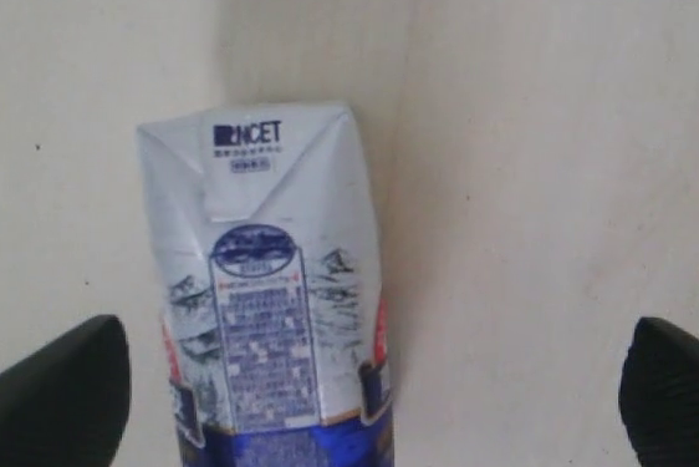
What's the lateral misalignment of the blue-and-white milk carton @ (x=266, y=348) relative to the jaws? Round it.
left by 0.02 meters

